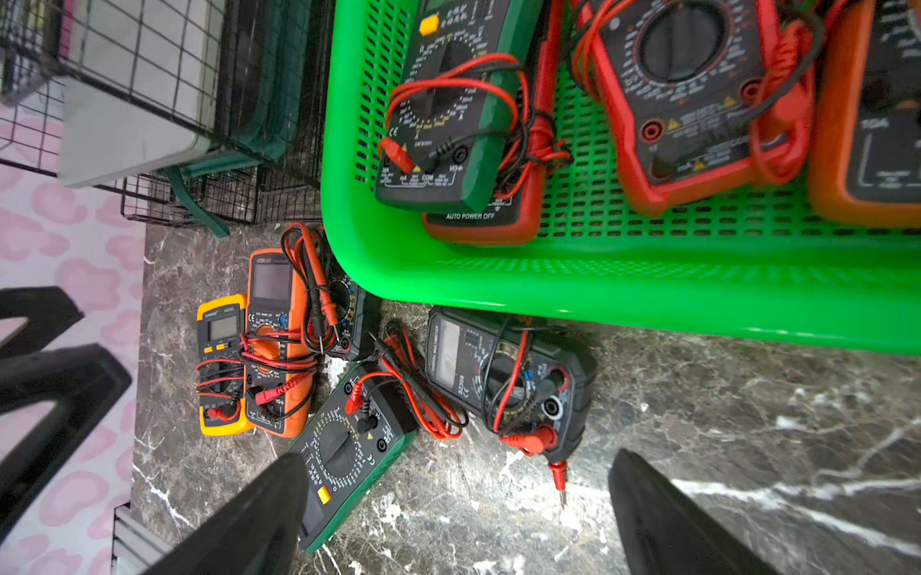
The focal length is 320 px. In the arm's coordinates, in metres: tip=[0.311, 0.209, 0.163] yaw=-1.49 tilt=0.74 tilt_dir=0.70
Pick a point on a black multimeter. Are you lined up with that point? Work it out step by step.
Black multimeter: at (548, 402)
Where the gripper would land, going straight down: (538, 407)
Error right in the image ≈ 0.003 m
Error up in the image ≈ 0.001 m
Image right, in the arm's axes = (cos(yaw), sin(yaw)) = (cos(-1.49), sin(-1.49)) = (0.081, -0.997)
Image up, in the arm's axes = (-sin(yaw), cos(yaw)) = (0.997, 0.081)
Move = error right × image right + error up × image up = 0.003 × (0.081, -0.997) + 0.001 × (0.997, 0.081) = (0.001, -0.003) m
Goal = tip + move = (0.311, 0.209) + (0.001, -0.003) = (0.312, 0.206) m
Length of the move = √(0.001² + (-0.003)²) = 0.003 m
Lined up (within 0.02 m)? 0.003 < 0.02, so yes
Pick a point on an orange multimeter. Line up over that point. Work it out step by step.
Orange multimeter: at (279, 360)
Where the gripper would land, going straight down: (538, 407)
Error right in the image ≈ -0.242 m
Error up in the image ≈ 0.012 m
Image right, in the arm's axes = (cos(yaw), sin(yaw)) = (cos(-1.49), sin(-1.49)) = (0.081, -0.997)
Image up, in the arm's axes = (-sin(yaw), cos(yaw)) = (0.997, 0.081)
Move = error right × image right + error up × image up = -0.242 × (0.081, -0.997) + 0.012 × (0.997, 0.081) = (-0.008, 0.242) m
Goal = tip + move = (0.311, 0.209) + (-0.008, 0.242) = (0.303, 0.451) m
Length of the move = √((-0.008)² + 0.242²) = 0.242 m
Lined up before the move (within 0.02 m)? 0.242 ≥ 0.02, so no
